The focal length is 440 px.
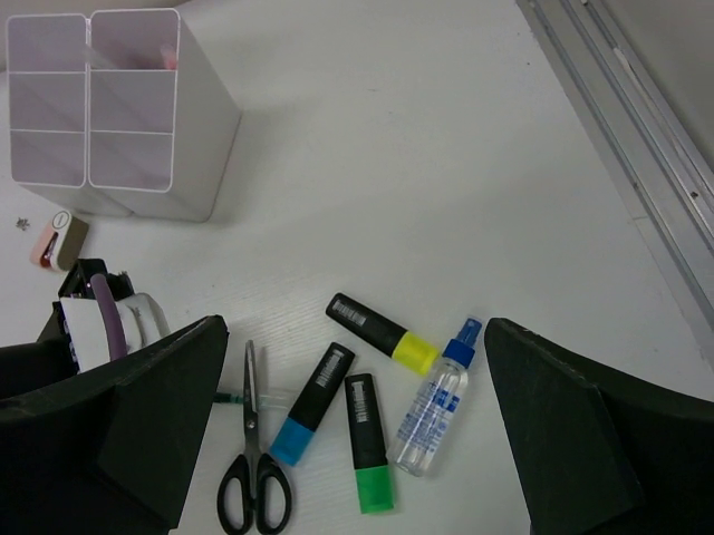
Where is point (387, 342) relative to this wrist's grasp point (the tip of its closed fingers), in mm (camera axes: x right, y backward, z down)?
(28, -210, 42)

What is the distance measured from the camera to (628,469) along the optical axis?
2.75 inches

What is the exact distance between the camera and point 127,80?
39.8 centimetres

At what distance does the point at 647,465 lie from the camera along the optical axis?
0.214 feet

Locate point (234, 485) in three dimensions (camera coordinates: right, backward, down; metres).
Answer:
(-0.098, -0.364, 0.183)

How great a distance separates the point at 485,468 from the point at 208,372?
0.896 feet

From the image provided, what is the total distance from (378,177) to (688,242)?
0.890ft

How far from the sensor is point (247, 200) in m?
0.45

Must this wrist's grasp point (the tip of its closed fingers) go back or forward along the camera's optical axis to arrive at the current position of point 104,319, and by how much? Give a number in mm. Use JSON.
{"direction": "forward", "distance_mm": 82}

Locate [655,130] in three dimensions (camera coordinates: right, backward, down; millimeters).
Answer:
(279, -400, -124)

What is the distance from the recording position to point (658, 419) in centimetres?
6.3

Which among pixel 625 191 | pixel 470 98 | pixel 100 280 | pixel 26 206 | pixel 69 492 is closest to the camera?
pixel 69 492

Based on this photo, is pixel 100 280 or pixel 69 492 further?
pixel 100 280

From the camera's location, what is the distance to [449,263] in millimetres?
387

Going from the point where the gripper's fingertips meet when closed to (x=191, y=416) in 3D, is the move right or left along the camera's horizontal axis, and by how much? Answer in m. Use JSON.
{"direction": "left", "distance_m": 0.045}

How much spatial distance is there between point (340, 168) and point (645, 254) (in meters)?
0.28

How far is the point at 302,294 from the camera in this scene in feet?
1.33

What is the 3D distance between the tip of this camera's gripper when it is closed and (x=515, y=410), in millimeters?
57

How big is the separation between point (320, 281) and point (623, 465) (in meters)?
0.34

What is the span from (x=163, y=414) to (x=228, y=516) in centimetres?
31.1

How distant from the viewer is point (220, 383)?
15.56 inches

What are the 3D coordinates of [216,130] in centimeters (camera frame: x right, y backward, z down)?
(-13.8, -44.5, -13.7)

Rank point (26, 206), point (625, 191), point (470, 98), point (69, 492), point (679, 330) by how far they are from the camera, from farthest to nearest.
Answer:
point (26, 206), point (470, 98), point (625, 191), point (679, 330), point (69, 492)

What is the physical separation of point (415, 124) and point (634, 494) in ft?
1.35

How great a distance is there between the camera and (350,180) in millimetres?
434

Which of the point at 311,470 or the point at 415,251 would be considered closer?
the point at 311,470
